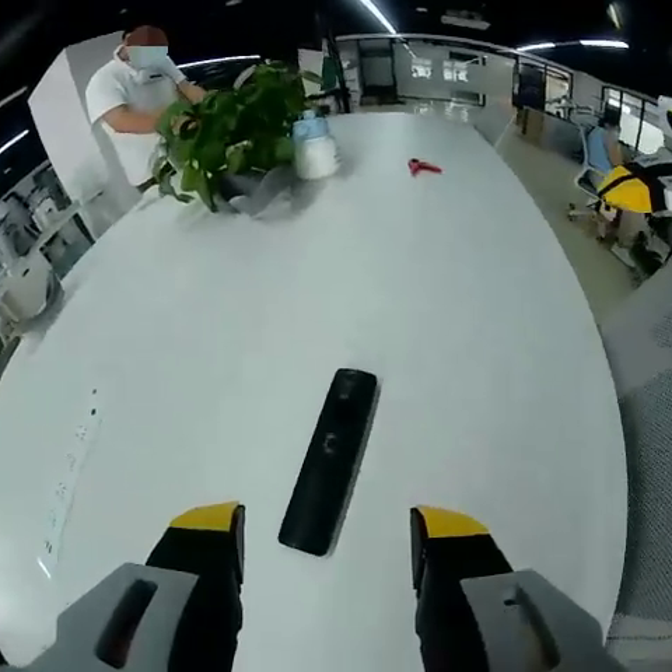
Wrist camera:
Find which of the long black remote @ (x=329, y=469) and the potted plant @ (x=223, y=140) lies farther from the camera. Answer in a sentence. Given the long black remote @ (x=329, y=469) and the potted plant @ (x=223, y=140), the farther one from the lens is the potted plant.
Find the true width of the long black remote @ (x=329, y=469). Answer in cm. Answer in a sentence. The span of the long black remote @ (x=329, y=469) from edge to edge is 3.8cm.
